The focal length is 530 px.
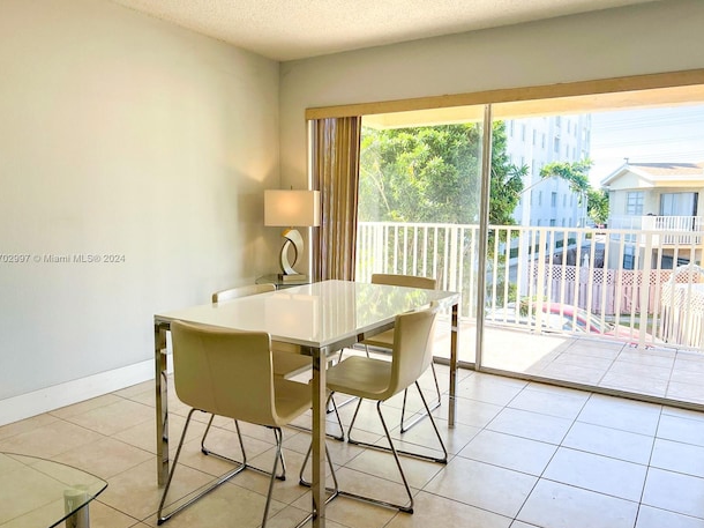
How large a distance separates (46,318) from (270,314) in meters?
1.74

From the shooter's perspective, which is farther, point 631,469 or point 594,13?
point 594,13

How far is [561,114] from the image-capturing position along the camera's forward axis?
4.74 meters

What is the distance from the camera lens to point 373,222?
489 centimetres

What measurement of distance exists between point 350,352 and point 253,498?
7.87ft

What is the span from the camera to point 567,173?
4.89 meters

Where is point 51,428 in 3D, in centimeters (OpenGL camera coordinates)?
(-171, -93, -302)

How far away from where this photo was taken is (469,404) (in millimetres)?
3469

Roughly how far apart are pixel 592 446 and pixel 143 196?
323 centimetres

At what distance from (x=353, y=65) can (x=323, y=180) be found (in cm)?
100

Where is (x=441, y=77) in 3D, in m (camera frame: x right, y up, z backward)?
(0.68, 1.42, -4.05)

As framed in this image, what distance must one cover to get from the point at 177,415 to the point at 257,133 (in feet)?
8.37

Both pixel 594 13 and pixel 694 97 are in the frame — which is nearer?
pixel 594 13

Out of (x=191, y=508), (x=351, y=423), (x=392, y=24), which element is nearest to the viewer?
(x=191, y=508)

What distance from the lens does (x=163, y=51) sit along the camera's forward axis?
149 inches

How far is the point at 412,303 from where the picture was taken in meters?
2.69

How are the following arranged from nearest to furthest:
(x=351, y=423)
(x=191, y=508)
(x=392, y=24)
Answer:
(x=191, y=508) → (x=351, y=423) → (x=392, y=24)

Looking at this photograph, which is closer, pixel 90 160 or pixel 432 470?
pixel 432 470

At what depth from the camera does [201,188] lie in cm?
417

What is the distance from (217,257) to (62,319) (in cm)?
134

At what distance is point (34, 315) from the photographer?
10.3ft

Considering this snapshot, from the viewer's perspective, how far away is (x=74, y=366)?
3.40 m

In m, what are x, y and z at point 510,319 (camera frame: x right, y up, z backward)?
(1.62, -0.56, -5.45)
